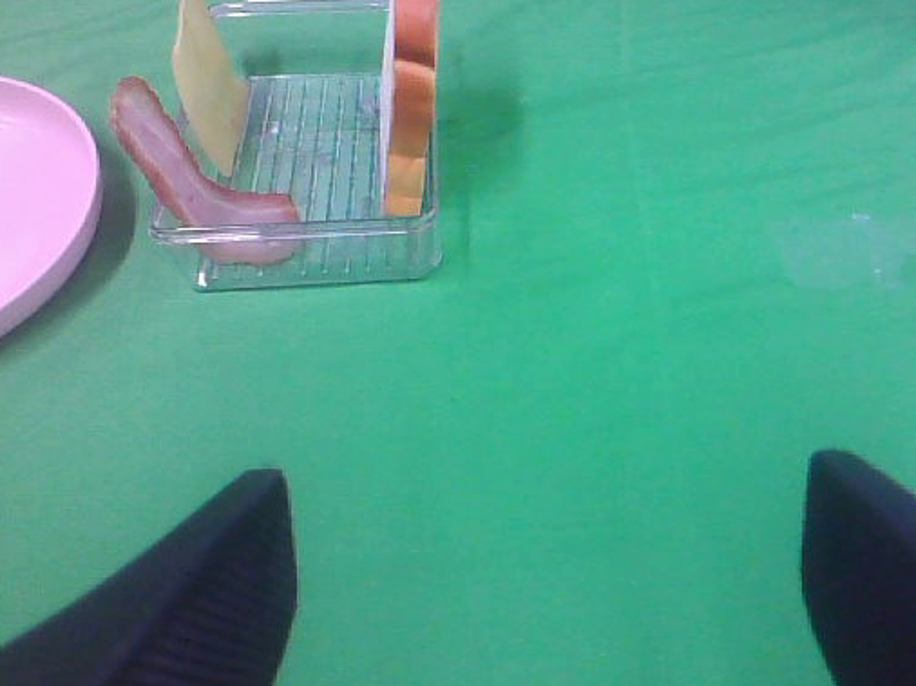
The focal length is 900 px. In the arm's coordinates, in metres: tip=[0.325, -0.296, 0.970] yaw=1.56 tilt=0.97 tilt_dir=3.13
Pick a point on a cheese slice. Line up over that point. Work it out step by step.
Cheese slice: pixel (214, 93)
Spot straight below the gripper: below the picture
Gap right in the picture ≈ -0.170 m
Gap up in the picture ≈ 0.335 m
Picture right, in the arm's axes = (cos(yaw), sin(yaw)) = (cos(1.56), sin(1.56)) = (0.011, 1.000)
Picture up, in the arm's axes = (-sin(yaw), cos(yaw)) = (-1.000, 0.011)
Move = gap right · picture right + gap up · picture up = -0.170 · (0.011, 1.000) + 0.335 · (-1.000, 0.011) = (-0.337, -0.166) m
Goal = tip + move = (0.325, -0.296) + (-0.337, -0.166) = (-0.012, -0.462) m
Length of the move = √((-0.337)² + (-0.166)²) = 0.376 m
Lined up before the move (within 0.02 m)? 0.376 ≥ 0.02, so no
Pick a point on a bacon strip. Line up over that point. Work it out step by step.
Bacon strip: pixel (198, 201)
Spot straight below the gripper: below the picture
Gap right in the picture ≈ -0.160 m
Gap up in the picture ≈ 0.251 m
Picture right, in the arm's axes = (cos(yaw), sin(yaw)) = (cos(1.56), sin(1.56)) = (0.011, 1.000)
Picture up, in the arm's axes = (-sin(yaw), cos(yaw)) = (-1.000, 0.011)
Move = gap right · picture right + gap up · picture up = -0.160 · (0.011, 1.000) + 0.251 · (-1.000, 0.011) = (-0.253, -0.157) m
Goal = tip + move = (0.325, -0.296) + (-0.253, -0.157) = (0.072, -0.453) m
Length of the move = √((-0.253)² + (-0.157)²) = 0.298 m
Lined up before the move (within 0.02 m)? 0.298 ≥ 0.02, so no
